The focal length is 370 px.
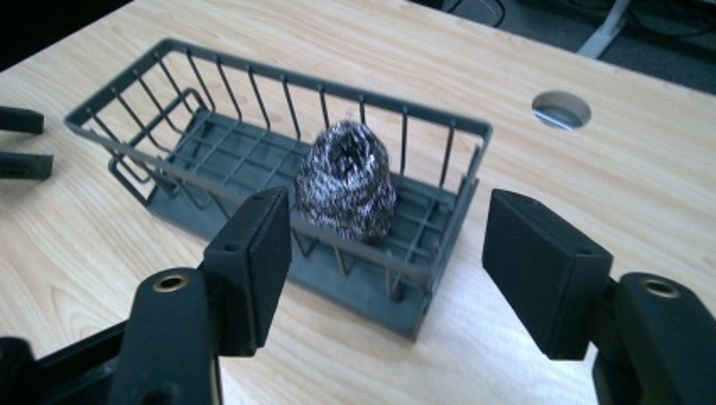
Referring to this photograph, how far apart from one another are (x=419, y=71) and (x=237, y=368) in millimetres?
309

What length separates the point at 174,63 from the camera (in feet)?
1.357

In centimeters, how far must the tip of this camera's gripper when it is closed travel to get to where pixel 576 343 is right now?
5.7

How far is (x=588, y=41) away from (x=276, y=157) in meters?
1.520

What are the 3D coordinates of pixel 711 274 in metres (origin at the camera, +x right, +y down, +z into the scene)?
(0.230, 0.047, 0.237)

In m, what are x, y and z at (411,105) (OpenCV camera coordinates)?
(0.029, -0.052, 0.197)

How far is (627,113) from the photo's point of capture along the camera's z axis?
0.319m

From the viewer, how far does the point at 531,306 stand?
0.268ft

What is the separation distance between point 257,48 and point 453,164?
26.7 cm

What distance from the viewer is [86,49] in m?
0.444

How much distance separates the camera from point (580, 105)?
13.09 inches

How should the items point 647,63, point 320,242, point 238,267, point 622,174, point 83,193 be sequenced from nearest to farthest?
point 238,267 → point 320,242 → point 622,174 → point 83,193 → point 647,63

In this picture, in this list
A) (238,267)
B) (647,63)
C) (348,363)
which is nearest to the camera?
(238,267)

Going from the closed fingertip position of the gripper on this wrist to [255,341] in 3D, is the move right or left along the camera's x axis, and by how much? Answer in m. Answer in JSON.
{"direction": "left", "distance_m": 0.030}

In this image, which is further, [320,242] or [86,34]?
[86,34]

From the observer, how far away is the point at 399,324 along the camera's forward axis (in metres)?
0.221

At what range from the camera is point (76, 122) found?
0.218 meters

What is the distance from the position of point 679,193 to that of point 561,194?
0.085 meters

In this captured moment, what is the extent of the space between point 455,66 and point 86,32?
1.512 ft

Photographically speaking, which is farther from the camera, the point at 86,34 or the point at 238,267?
the point at 86,34

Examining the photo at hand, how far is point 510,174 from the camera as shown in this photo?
29.3 centimetres

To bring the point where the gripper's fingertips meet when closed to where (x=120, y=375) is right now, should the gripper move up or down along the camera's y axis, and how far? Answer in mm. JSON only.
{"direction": "down", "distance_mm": 16}

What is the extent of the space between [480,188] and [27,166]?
37.7cm

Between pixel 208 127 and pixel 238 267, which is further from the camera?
pixel 208 127

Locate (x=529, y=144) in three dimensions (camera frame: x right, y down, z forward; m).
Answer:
(0.145, -0.049, 0.309)

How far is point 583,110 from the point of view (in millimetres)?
330

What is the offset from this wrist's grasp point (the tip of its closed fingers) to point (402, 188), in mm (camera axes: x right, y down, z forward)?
(21, -16, 132)
